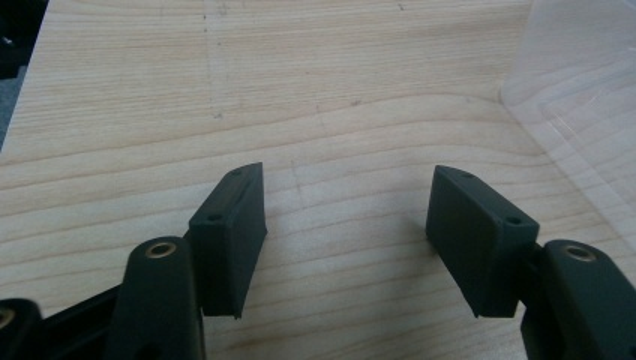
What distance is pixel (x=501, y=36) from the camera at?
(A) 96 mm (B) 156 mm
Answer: (B)
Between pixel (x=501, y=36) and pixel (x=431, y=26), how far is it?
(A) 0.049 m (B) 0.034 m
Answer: (B)
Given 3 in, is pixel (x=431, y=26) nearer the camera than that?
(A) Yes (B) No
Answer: (B)
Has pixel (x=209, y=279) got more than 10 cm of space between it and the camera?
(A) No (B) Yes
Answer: (A)
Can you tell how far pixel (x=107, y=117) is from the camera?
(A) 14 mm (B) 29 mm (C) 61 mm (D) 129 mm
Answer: (D)
